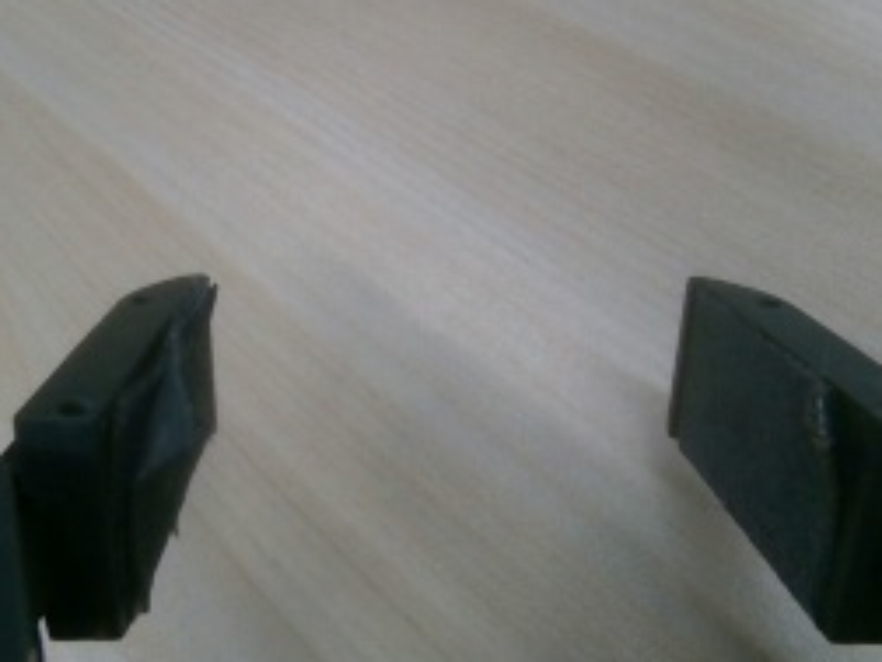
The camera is twelve centimetres above the work surface.
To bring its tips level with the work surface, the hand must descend two centimetres.
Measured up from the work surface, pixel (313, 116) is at zero centimetres.
